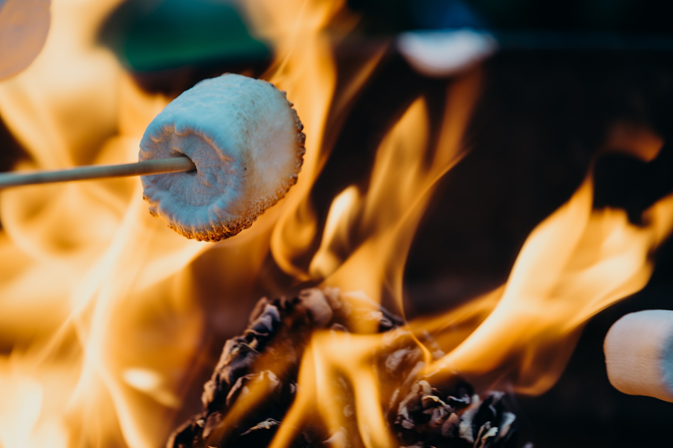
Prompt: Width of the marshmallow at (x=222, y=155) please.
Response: 1.1 inches

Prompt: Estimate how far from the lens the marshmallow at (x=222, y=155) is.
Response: 4.8 inches

